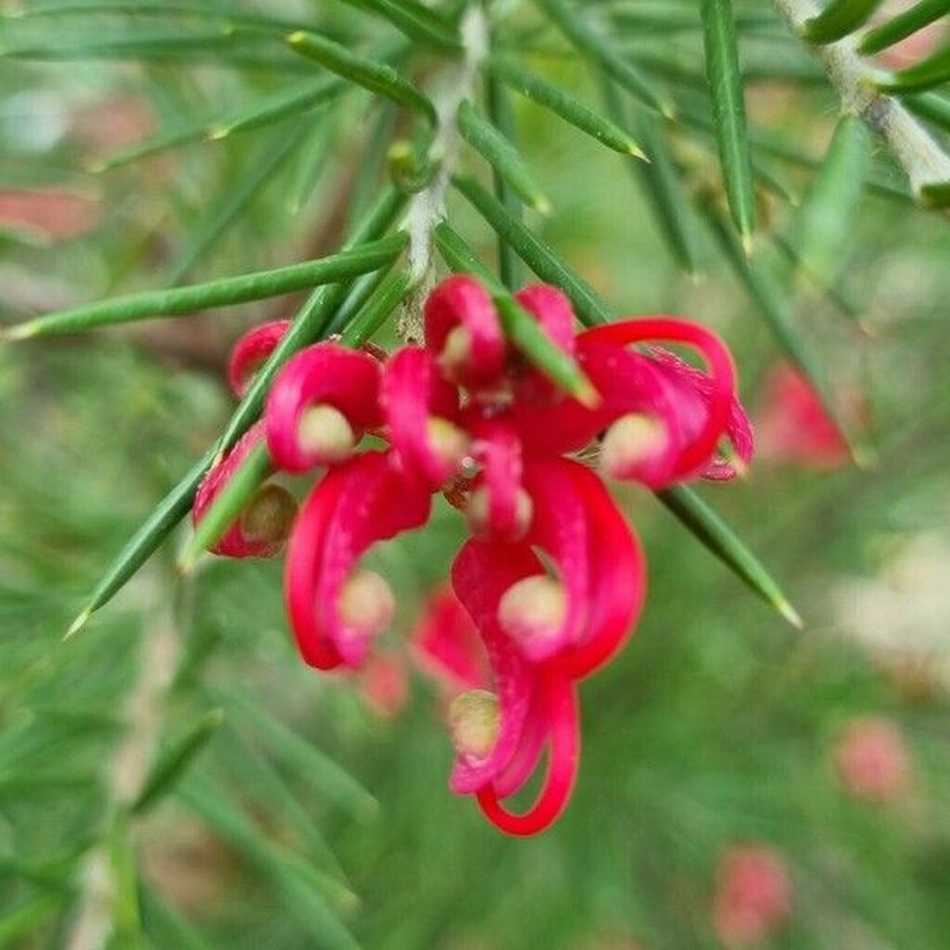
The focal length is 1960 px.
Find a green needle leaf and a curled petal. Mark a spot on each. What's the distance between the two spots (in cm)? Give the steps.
Green needle leaf: at (238, 421), depth: about 7.7 cm
Curled petal: at (499, 646), depth: about 7.6 cm
Difference across the image: about 1.4 cm
Depth difference = 7.7 - 7.6 = 0.1 cm
Straight-line distance = sqrt(difference across the image^2 + depth difference^2) = sqrt(1.4^2 + 0.1^2) = 1.4 cm
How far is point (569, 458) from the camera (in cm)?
7.6
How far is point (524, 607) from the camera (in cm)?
7.3
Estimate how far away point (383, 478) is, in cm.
7.4
